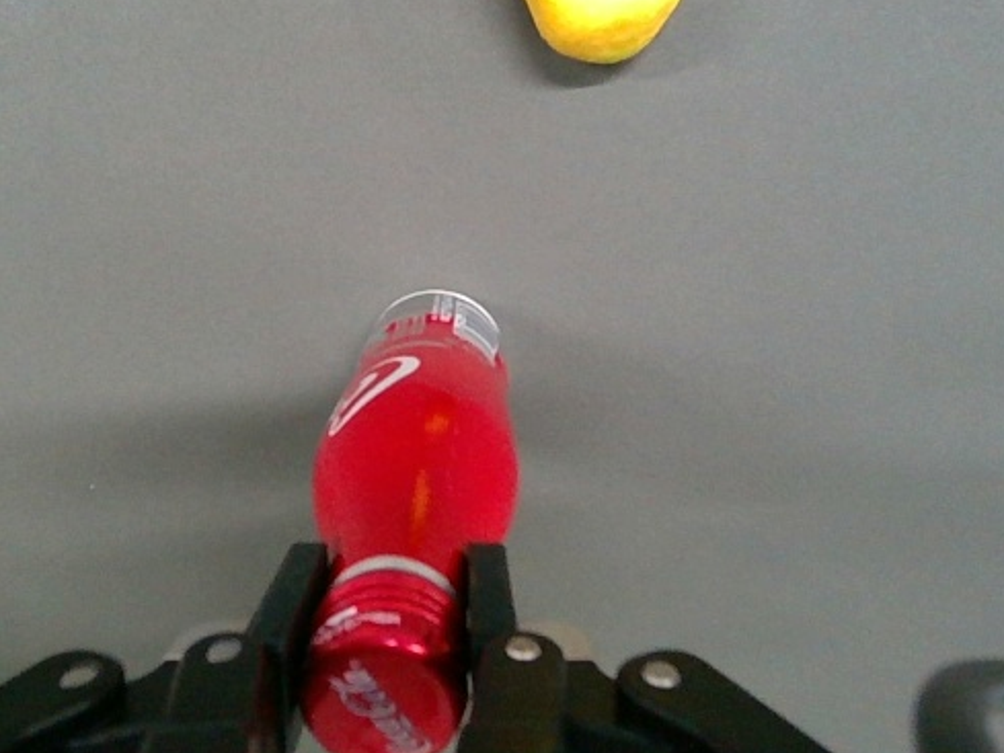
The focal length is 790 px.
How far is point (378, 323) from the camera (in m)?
0.287
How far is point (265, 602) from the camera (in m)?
0.128
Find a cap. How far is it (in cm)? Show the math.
Position in the image: (384, 676)
Opposite edges: (309, 666), (462, 666)
Span in pixels = 462 − 309 = 153 px
Real span ≈ 2.4 cm
Distance = focal length × real span ÷ span in pixels = 790 × 2.4 ÷ 153 = 12.4 cm
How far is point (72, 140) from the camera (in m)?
0.288
